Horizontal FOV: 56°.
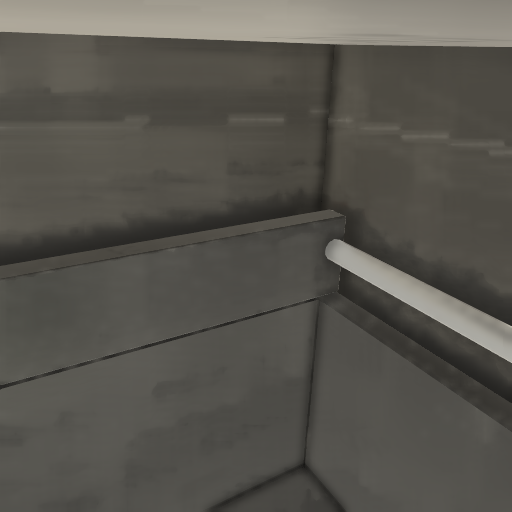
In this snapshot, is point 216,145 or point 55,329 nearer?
point 55,329

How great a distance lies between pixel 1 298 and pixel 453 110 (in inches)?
6.59

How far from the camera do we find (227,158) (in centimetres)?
21.5

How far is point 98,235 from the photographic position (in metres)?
0.20

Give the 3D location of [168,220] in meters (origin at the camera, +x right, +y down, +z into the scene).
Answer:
(-0.038, -0.016, 0.211)

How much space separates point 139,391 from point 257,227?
0.265 feet

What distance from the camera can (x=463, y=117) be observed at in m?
0.17

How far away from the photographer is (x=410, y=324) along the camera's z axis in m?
0.21

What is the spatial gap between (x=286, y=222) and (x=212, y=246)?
3.8cm

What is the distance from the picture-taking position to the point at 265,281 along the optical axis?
0.20m

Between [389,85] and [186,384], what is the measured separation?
0.15 metres

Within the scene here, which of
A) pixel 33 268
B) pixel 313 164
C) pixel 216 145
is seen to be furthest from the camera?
pixel 313 164

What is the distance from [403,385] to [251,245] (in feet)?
0.26

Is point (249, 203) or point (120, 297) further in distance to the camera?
point (249, 203)

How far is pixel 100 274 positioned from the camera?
0.542ft

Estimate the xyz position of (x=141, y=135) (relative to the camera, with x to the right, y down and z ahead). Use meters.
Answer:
(-0.045, -0.048, 0.192)

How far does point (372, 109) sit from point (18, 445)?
0.19 meters

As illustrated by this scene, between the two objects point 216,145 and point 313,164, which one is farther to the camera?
point 313,164

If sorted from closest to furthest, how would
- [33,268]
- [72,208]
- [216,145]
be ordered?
[33,268]
[72,208]
[216,145]

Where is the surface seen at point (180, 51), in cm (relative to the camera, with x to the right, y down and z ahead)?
(-2.9, -8.0, 18.8)

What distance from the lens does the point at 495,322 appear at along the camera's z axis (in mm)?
153

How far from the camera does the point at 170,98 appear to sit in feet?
0.63

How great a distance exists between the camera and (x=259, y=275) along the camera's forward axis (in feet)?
0.66
